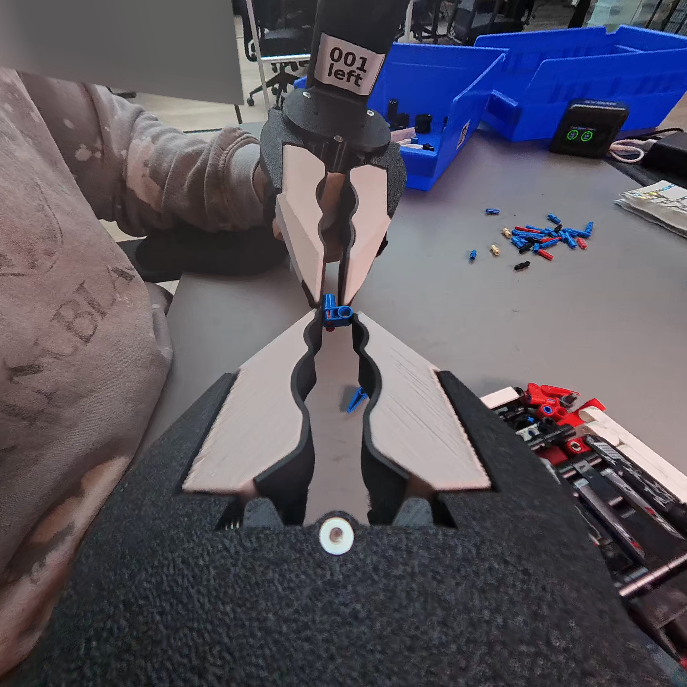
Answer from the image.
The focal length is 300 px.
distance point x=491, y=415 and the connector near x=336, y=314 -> 8.6cm.
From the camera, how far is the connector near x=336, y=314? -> 14.7cm.
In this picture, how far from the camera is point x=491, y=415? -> 8.1cm.
